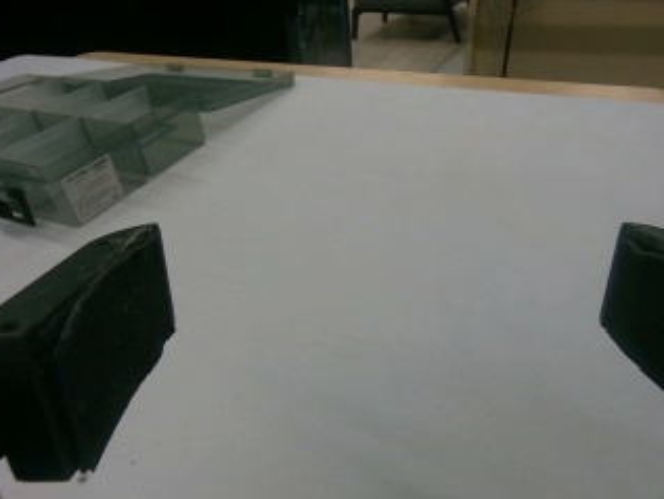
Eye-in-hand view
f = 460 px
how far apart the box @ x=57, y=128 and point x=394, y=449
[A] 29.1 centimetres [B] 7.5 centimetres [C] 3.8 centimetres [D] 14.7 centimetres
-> [A]
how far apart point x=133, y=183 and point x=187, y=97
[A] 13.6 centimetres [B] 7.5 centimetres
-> [B]
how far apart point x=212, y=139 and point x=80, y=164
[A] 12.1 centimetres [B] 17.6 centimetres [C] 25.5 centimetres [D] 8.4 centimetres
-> [A]
